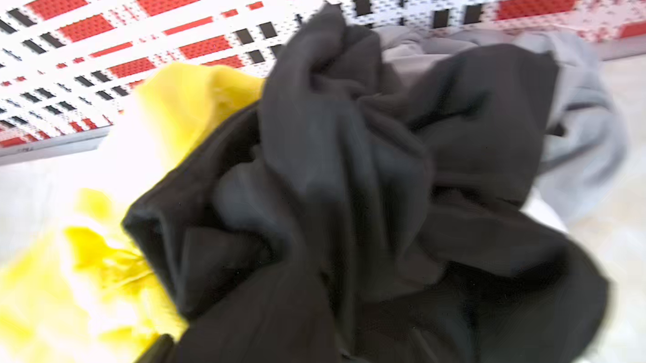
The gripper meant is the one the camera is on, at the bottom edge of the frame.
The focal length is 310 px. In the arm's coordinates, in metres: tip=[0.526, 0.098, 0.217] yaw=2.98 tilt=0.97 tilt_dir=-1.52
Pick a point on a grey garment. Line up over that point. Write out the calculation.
Grey garment: at (584, 139)
Spot straight below the gripper: (362, 345)
Gap right in the image ≈ 0.186 m
Gap up in the image ≈ 0.130 m
Image right, in the arm's axes = (cos(yaw), sin(yaw)) = (cos(2.98), sin(2.98)) = (-0.987, 0.161)
Image up, in the arm's axes = (-sin(yaw), cos(yaw)) = (-0.161, -0.987)
Move = gap right * image right + gap up * image up = 0.186 * (-0.987, 0.161) + 0.130 * (-0.161, -0.987) = (-0.205, -0.098) m
Goal = tip + move = (0.526, 0.098) + (-0.205, -0.098) = (0.321, 0.000) m
Length of the move = sqrt((-0.205)^2 + (-0.098)^2) = 0.227 m
Lined up before moving (within 0.02 m)? 0.227 >= 0.02, so no
